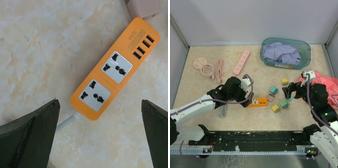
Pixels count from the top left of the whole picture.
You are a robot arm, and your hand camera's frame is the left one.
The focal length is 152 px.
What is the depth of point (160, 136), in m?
0.103
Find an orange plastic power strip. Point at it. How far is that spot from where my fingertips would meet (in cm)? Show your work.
Where the fingertips would meet: pixel (100, 103), depth: about 14.9 cm
Orange plastic power strip: pixel (113, 70), depth: about 21.0 cm
Ahead = object depth - fingertip depth = 21.0 - 14.9 = 6.1 cm
Right of the fingertips: about 1.9 cm
Down from the fingertips: about -3.8 cm
Distance = sqrt(ahead^2 + right^2 + down^2) = sqrt(6.1^2 + 1.9^2 + (-3.8)^2) = 7.4 cm
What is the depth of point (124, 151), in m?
0.257
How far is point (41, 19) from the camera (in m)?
0.231
